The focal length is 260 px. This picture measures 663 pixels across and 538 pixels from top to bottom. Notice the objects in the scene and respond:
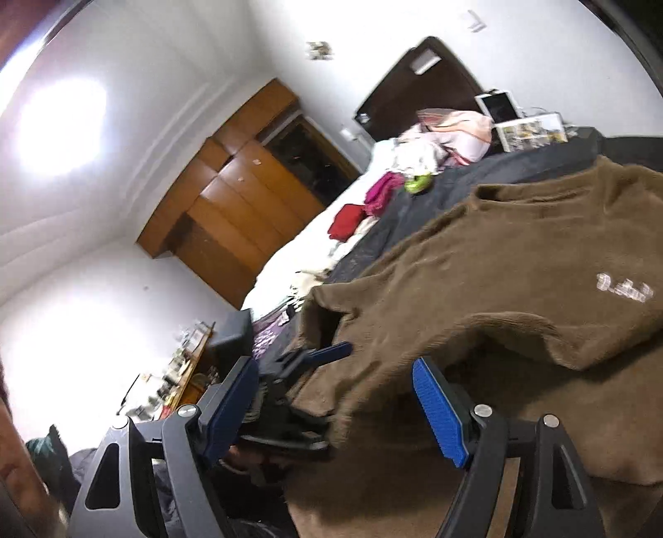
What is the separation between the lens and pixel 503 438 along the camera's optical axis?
0.057 meters

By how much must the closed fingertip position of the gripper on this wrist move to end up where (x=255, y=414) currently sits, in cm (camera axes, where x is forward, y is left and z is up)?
(7.0, 7.0, -6.9)

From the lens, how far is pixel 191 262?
11.940ft

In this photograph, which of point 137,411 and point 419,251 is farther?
point 137,411

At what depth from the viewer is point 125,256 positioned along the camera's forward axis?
289.5 centimetres

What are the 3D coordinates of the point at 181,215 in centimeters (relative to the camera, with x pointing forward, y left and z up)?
(315.5, 222.8, 115.7)

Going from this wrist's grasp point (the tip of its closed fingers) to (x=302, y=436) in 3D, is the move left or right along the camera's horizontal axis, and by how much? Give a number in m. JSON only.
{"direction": "left", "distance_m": 0.026}

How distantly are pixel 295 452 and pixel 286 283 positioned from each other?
4.731ft

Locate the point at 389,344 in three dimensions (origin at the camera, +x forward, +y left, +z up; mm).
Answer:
(302, -67, -61)

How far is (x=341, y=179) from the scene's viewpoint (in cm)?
421.3

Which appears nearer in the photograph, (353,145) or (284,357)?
(284,357)

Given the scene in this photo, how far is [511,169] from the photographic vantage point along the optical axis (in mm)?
350

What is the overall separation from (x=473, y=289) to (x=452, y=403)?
0.705 feet

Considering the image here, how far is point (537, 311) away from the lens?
0.175 meters

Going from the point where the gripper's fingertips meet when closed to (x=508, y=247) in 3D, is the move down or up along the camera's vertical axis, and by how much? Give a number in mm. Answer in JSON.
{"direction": "up", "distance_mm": 91}

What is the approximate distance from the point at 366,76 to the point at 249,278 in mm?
3153

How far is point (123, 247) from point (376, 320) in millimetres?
4261

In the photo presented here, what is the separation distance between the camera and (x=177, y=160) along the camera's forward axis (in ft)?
8.920

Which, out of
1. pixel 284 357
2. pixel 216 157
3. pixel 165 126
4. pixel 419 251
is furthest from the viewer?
pixel 216 157

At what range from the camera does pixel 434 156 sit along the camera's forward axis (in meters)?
1.201

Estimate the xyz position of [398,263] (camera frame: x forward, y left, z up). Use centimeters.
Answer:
(40.4, -10.5, 4.9)

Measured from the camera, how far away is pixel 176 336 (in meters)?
2.961

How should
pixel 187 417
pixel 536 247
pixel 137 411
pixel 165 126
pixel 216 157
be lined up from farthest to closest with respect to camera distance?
pixel 216 157 → pixel 165 126 → pixel 137 411 → pixel 536 247 → pixel 187 417

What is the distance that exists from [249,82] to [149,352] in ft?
12.349

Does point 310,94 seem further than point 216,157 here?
No

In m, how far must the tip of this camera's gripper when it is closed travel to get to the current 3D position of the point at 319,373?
0.249

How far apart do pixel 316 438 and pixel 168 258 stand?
173.53 inches
